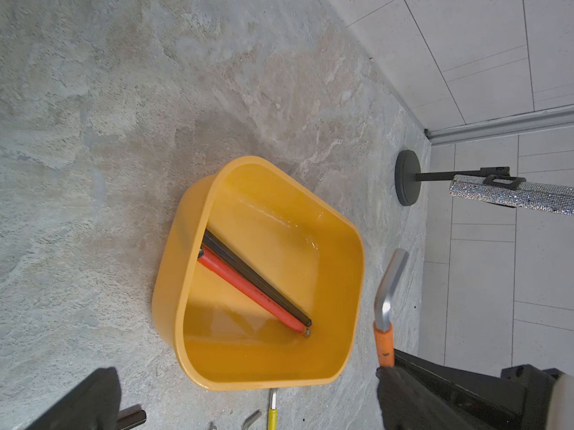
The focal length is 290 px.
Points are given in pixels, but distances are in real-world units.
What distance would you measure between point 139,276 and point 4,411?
4.00 inches

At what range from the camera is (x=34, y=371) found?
157 millimetres

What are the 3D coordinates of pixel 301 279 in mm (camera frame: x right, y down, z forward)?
(15, 76, 362)

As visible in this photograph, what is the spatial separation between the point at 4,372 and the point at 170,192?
0.149m

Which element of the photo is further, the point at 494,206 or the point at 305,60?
the point at 494,206

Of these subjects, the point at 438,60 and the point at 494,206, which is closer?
the point at 438,60

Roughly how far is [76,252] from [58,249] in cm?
1.0

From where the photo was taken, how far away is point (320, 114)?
15.86 inches

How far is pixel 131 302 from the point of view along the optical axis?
0.203 m

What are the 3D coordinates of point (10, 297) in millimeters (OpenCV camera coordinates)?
(-164, 46, 148)

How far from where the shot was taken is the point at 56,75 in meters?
0.166

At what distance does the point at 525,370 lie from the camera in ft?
0.728

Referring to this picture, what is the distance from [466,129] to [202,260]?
0.756 m

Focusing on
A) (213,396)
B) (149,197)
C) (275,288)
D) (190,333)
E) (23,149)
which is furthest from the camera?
(275,288)

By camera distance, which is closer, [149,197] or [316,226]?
[149,197]

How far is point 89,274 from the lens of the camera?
181 mm

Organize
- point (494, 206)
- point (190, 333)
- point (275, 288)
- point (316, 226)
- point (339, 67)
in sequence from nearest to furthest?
point (190, 333) < point (275, 288) < point (316, 226) < point (339, 67) < point (494, 206)

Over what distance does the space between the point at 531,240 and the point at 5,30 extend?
881 mm

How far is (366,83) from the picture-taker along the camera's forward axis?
1.697 feet

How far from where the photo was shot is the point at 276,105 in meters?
0.330

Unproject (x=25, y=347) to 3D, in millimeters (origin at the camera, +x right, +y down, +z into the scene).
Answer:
(-159, 76, 153)

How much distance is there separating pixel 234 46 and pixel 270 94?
0.061m

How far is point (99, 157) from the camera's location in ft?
0.608
